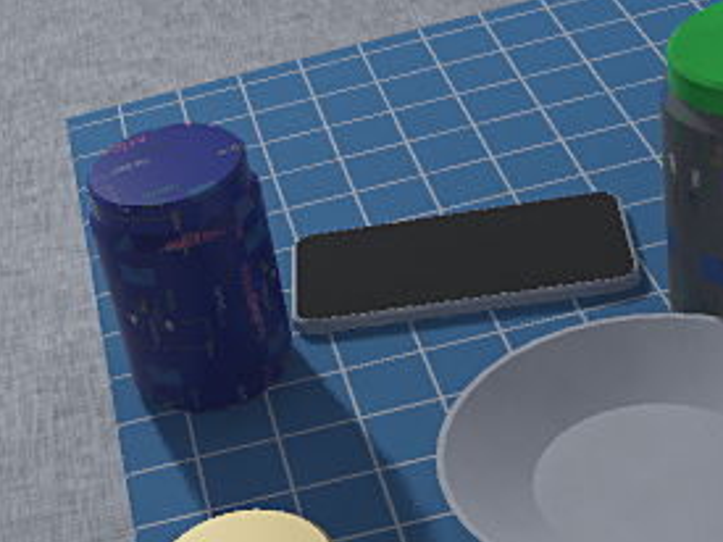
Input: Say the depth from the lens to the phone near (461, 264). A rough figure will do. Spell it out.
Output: Eighty-three centimetres.
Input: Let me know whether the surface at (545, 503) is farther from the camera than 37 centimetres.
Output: Yes.
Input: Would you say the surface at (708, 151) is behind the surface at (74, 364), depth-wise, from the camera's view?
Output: No.
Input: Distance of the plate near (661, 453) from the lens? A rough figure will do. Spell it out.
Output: Seventy-one centimetres.
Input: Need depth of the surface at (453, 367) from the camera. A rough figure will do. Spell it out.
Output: Seventy-eight centimetres.
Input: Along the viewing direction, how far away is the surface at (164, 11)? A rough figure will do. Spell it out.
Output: Two hundred eighty-two centimetres.
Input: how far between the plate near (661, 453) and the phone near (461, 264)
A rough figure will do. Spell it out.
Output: Sixteen centimetres.
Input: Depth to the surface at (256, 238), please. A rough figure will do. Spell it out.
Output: Seventy-five centimetres.
